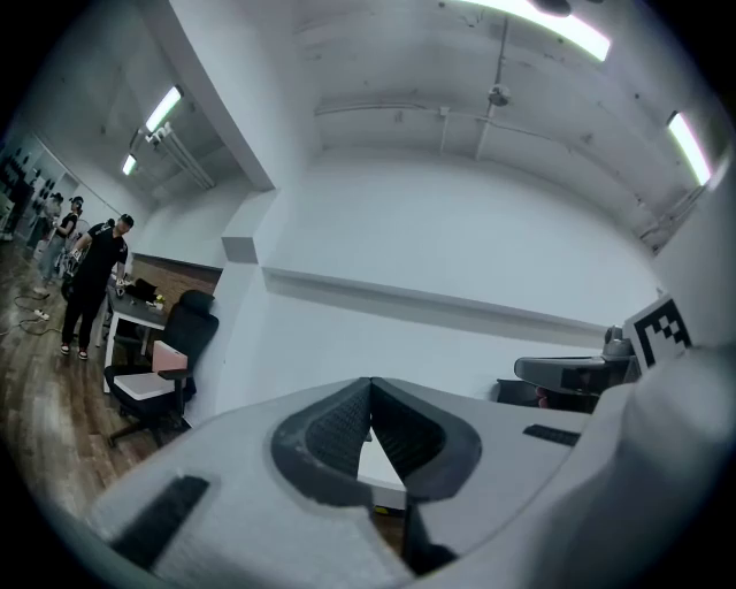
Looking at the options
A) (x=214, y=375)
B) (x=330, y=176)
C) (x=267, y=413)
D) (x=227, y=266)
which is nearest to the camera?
(x=267, y=413)

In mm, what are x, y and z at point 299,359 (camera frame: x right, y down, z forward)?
(-465, 449, 1080)

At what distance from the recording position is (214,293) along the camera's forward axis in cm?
115.6

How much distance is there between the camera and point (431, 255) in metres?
1.049

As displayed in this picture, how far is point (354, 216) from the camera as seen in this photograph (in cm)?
125.7

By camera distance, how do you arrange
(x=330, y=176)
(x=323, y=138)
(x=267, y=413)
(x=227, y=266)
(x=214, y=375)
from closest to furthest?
(x=267, y=413), (x=214, y=375), (x=227, y=266), (x=330, y=176), (x=323, y=138)

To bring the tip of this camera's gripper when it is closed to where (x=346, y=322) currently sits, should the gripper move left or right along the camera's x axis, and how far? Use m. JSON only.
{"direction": "left", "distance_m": 0.154}

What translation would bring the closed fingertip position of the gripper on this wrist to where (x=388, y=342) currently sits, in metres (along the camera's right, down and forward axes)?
(0.114, 0.255, 0.945)

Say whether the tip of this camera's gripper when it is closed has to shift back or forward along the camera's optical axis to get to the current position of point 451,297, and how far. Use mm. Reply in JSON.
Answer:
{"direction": "forward", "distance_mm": 853}

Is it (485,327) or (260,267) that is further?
(260,267)

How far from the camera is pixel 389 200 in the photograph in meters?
1.285

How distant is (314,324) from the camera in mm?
1157

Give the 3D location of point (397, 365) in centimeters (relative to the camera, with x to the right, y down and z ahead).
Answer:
(17.4, 43.8, 99.7)

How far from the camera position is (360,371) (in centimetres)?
101.1

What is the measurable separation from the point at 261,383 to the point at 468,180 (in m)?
2.417

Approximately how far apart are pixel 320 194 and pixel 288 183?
0.352m

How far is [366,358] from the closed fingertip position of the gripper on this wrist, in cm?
99.0

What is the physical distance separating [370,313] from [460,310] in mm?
597

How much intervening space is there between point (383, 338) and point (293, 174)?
5.688 feet

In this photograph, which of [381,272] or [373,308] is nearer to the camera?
[381,272]

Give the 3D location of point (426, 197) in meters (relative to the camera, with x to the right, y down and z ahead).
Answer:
(0.464, -0.776, 1.260)

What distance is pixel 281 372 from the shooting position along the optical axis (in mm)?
1059

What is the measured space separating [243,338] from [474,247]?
5.724ft

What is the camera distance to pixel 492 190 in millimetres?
1243

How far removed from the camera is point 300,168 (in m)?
1.521

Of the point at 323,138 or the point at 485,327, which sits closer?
the point at 485,327

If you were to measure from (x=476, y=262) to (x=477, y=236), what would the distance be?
232mm
